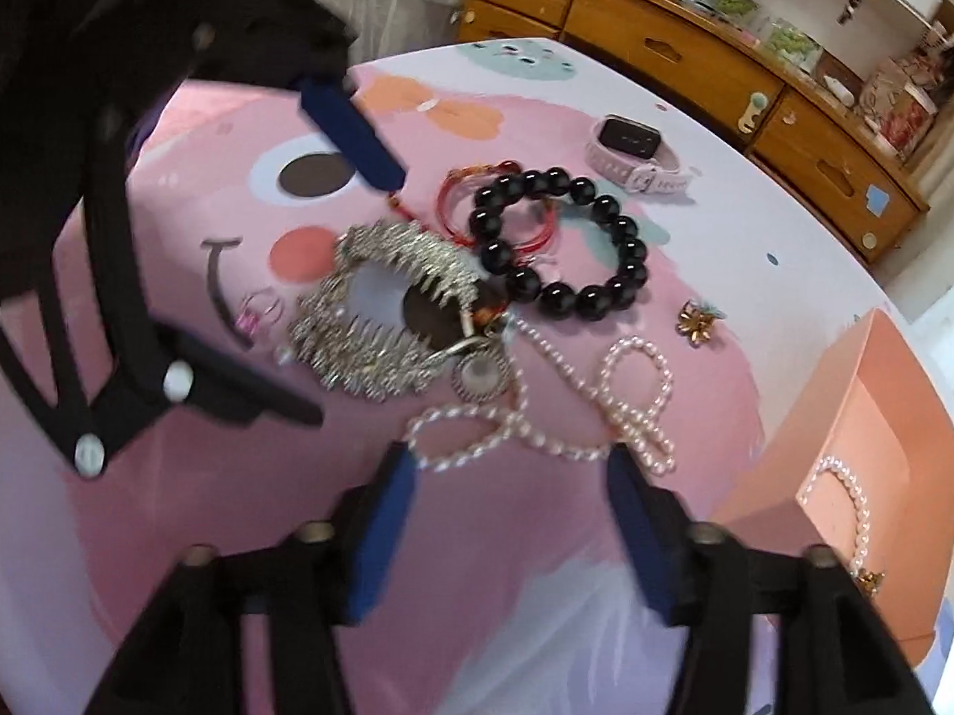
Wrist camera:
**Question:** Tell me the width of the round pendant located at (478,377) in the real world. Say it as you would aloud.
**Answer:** two centimetres

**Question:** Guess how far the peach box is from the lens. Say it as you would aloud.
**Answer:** nineteen centimetres

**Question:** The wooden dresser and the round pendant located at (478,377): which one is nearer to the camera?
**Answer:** the round pendant

